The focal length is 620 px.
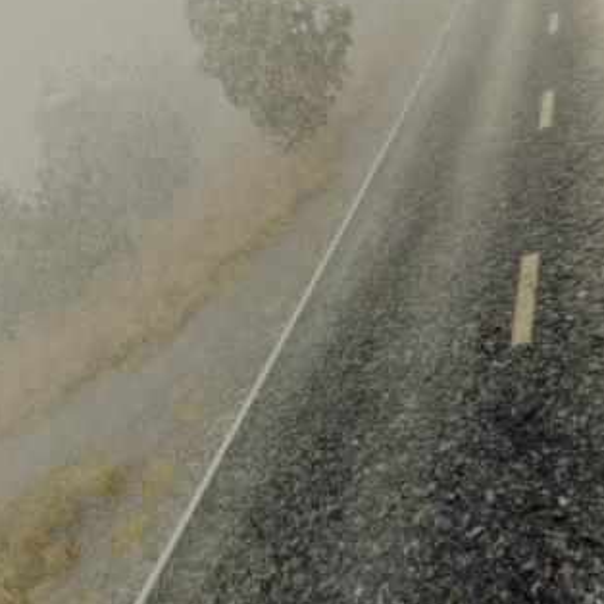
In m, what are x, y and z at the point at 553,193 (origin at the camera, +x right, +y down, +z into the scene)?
(2.94, -1.26, 7.59)

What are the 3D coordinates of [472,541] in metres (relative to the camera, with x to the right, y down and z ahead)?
(1.15, 1.64, 4.17)

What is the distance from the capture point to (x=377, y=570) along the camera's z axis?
14.5 feet

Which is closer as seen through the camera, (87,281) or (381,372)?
(381,372)

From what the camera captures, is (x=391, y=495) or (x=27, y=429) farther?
(x=27, y=429)

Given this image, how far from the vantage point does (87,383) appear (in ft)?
46.0

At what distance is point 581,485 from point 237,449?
13.2 feet

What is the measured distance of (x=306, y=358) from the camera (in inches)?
311

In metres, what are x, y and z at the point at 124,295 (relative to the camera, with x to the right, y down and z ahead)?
(-5.24, -0.15, 17.75)

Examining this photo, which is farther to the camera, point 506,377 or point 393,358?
point 393,358

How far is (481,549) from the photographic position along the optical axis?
13.4 feet

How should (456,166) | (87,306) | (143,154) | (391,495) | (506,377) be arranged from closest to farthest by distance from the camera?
1. (391,495)
2. (506,377)
3. (456,166)
4. (87,306)
5. (143,154)

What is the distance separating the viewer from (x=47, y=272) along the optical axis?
63.7ft

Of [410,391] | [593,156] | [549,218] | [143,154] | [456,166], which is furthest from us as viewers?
[143,154]

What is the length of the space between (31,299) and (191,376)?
43.9 ft

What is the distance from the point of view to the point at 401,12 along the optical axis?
32.0 meters

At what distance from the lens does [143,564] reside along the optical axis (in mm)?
6539

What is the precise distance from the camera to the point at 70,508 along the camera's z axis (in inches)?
329

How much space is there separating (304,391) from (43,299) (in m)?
16.6

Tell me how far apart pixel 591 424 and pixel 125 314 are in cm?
1226

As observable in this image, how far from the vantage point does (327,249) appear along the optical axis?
11.3 m

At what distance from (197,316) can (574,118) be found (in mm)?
7706

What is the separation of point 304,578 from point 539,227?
4.61 metres
